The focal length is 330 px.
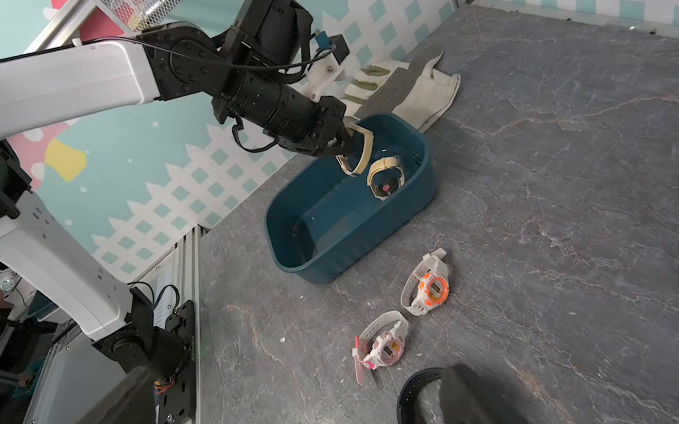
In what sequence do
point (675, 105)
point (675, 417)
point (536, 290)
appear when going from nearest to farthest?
point (675, 417)
point (536, 290)
point (675, 105)

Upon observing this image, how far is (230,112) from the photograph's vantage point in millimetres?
360

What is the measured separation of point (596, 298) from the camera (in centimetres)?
30.6

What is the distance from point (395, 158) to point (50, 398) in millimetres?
908

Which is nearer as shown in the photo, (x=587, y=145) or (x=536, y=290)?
(x=536, y=290)

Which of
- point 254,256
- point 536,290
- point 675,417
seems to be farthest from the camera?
point 254,256

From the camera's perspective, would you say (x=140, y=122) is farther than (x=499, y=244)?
Yes

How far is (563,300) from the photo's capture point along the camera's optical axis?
1.037ft

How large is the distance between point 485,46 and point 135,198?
721 mm

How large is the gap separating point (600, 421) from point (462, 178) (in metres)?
0.254

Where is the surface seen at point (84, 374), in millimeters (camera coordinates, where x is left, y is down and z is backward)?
(565, 338, -656)

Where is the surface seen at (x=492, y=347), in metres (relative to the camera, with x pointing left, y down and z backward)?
(-0.137, 0.115, -0.322)

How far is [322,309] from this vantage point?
0.437m

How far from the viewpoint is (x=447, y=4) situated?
2.292ft

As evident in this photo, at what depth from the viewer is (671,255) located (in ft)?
0.982

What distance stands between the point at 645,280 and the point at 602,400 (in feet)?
0.319

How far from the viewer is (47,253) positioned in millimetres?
323

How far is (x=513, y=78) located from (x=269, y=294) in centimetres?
45.9

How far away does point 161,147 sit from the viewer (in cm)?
62.7

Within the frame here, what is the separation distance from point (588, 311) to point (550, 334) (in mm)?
34

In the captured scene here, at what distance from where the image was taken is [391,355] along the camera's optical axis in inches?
13.72

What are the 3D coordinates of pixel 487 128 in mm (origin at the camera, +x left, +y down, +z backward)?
(-193, -103, -464)

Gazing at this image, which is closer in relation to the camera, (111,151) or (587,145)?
(587,145)
